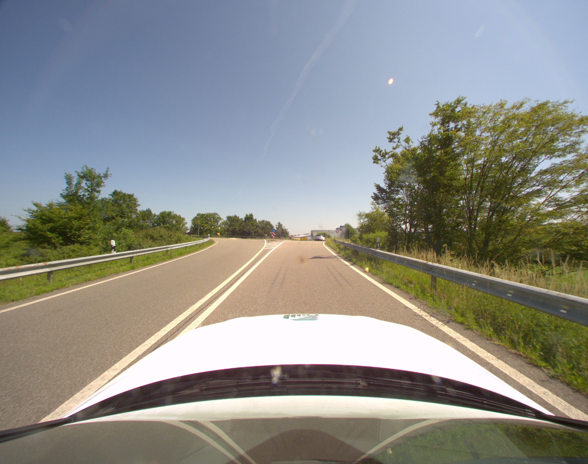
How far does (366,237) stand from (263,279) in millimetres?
22036

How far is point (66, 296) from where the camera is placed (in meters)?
5.51

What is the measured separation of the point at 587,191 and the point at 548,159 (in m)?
1.93

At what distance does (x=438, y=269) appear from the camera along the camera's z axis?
5.09m

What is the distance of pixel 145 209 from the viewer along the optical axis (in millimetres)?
72637

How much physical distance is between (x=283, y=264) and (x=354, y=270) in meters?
3.44

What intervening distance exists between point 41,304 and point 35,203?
10.2 meters

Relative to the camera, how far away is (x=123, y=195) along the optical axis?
4670 cm

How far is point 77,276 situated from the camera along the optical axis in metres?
7.97

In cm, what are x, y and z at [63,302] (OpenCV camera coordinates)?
(-540, 164, 507)

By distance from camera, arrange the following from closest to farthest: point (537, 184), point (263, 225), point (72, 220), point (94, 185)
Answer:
point (537, 184), point (72, 220), point (94, 185), point (263, 225)

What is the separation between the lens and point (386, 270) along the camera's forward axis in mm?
8072

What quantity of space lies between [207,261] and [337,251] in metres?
8.82

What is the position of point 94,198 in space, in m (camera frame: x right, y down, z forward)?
(-11.50, -1.81, 12.45)

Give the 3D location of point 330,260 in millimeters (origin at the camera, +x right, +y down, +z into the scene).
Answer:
(1666, 1515, 11247)

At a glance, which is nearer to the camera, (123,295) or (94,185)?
(123,295)

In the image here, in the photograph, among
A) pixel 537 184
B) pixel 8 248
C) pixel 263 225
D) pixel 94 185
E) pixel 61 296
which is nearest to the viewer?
pixel 61 296

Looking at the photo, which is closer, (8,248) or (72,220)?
(72,220)

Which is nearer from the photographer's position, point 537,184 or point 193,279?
point 193,279

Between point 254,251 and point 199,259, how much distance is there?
4.96 m

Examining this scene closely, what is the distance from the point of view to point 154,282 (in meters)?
6.97

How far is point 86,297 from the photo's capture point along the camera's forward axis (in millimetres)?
5410

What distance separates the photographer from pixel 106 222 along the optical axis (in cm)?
1451
